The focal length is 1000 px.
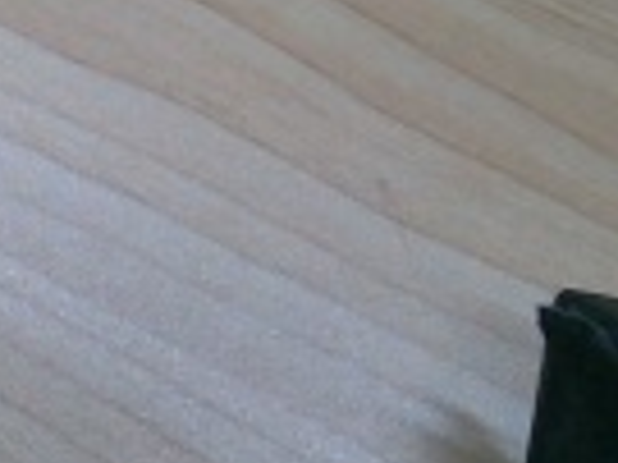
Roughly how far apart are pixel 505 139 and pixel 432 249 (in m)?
0.020

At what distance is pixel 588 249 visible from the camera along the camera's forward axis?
135mm

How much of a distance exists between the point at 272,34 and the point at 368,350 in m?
0.047

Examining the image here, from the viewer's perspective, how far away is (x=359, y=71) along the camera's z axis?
14.2 cm

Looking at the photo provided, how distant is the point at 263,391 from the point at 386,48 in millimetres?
54

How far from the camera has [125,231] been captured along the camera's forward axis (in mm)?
122

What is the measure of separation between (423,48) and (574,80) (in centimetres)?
2.0

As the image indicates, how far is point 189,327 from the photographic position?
0.118m

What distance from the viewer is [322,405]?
11.7cm

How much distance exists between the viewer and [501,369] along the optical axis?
0.124 m

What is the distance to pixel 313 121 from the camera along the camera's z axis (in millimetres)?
136

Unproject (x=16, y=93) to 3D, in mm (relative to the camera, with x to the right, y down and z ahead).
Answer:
(-38, -18, 128)

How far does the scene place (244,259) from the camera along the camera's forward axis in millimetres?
124

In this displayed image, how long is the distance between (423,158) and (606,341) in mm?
52

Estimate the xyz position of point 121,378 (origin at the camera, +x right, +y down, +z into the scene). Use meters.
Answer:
(-0.021, 0.017, 0.113)

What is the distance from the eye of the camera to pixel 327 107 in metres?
0.138

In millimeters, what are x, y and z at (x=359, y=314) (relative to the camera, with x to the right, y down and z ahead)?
(5, 10, 124)

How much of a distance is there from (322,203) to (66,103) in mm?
36
